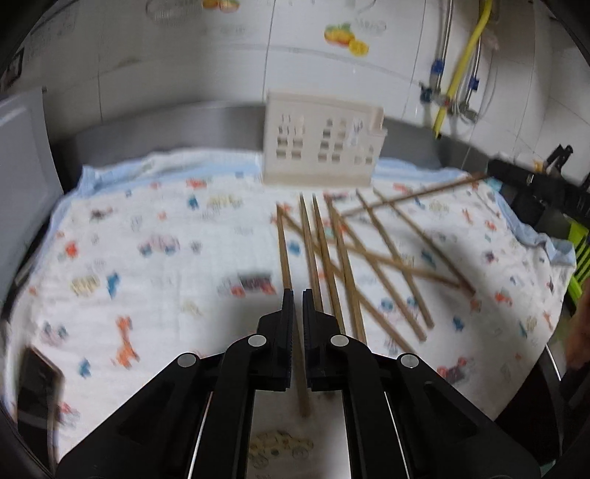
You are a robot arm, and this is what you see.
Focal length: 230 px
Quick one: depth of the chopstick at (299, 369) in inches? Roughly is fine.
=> 6 inches
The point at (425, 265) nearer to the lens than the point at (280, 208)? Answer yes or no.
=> yes
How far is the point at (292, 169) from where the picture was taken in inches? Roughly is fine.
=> 13 inches
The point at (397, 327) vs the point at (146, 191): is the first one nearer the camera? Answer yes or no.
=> yes
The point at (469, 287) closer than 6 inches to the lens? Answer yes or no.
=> no
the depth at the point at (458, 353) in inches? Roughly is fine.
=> 7 inches
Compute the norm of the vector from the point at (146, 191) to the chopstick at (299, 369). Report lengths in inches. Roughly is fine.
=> 13 inches
